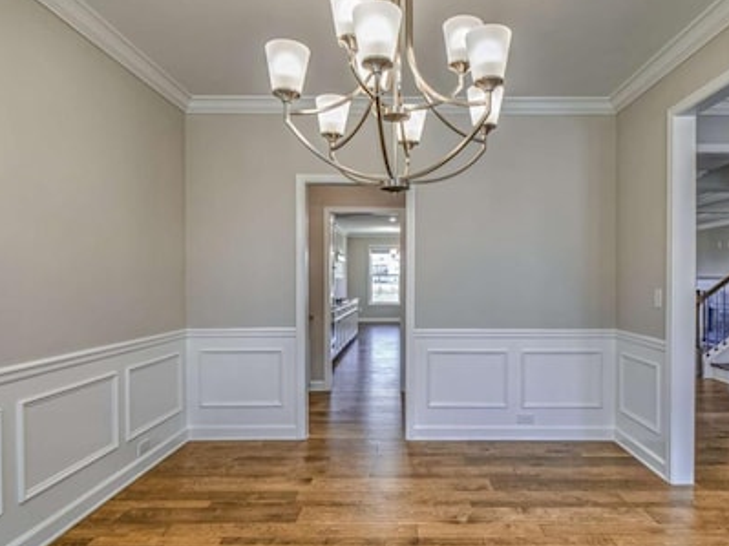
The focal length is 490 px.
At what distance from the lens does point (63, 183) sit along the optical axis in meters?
2.56

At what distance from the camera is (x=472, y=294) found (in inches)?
151

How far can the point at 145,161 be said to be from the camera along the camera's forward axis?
3.35 m

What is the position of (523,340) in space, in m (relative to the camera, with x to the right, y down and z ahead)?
(1.27, 0.54, 3.80)

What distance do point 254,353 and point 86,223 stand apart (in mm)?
1646

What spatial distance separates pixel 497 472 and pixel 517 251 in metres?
1.65

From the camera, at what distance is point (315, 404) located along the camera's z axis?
16.7ft

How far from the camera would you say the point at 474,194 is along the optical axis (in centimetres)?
382

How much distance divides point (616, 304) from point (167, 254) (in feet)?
11.2

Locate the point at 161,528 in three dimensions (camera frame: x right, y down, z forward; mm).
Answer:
(-1016, 1298, 2558)

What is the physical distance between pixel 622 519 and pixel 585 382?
1.41m

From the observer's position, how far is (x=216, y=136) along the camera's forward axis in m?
3.93

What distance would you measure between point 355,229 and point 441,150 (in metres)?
8.77

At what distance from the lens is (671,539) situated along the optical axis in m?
2.26

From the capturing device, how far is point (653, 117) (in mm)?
3160

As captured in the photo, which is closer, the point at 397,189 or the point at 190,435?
the point at 397,189

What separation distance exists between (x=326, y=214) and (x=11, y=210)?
365 centimetres

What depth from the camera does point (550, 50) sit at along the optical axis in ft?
9.56

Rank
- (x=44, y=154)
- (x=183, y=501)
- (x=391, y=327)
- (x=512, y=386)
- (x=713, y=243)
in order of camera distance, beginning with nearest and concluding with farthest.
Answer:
(x=44, y=154) → (x=183, y=501) → (x=512, y=386) → (x=713, y=243) → (x=391, y=327)

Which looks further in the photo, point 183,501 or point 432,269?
point 432,269

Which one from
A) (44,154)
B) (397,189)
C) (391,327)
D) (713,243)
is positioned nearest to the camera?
(397,189)

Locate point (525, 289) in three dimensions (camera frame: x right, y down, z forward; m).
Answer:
(1.29, 0.13, 3.80)

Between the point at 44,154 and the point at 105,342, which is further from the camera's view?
the point at 105,342
